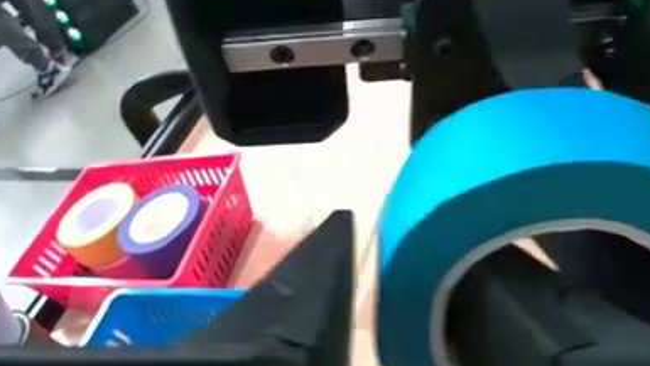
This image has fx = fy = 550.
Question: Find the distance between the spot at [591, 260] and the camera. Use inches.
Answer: ~3.9 inches

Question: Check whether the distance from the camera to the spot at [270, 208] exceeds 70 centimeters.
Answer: no

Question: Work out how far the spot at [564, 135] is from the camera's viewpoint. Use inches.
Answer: ~2.9 inches

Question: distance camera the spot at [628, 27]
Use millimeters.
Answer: ~122 millimeters

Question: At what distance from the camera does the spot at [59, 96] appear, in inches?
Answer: ~118.3 inches

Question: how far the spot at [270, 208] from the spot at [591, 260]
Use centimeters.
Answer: ~33.7 centimeters

